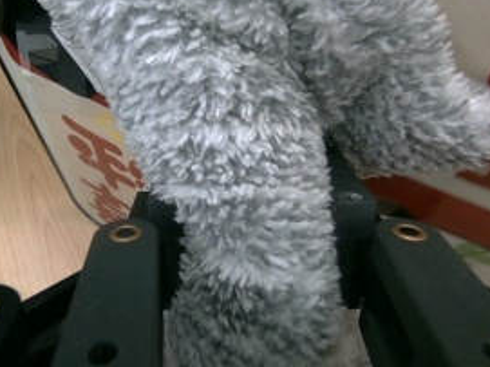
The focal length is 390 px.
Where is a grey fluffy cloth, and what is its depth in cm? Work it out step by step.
Position in the image: (259, 40)
Edges: (139, 162), (446, 43)
Size in the image = sqrt((446 - 139)^2 + (162 - 43)^2) = 329 px
Physical size: about 6.2 cm
Depth = focal length * physical size / size in the image = 390 * 6.2 / 329 = 7.3 cm
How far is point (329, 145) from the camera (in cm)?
9.7
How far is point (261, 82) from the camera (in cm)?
7.2
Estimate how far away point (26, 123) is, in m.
0.36
